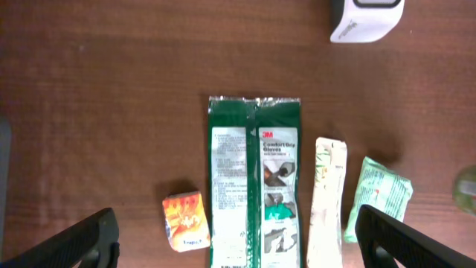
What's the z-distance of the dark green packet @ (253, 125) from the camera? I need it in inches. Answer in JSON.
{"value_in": 14.3}
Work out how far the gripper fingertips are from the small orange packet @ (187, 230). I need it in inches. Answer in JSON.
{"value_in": 10.3}
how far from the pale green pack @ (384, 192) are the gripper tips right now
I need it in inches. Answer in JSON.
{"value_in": 13.3}
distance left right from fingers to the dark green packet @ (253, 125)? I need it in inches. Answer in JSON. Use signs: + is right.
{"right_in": 0.9}
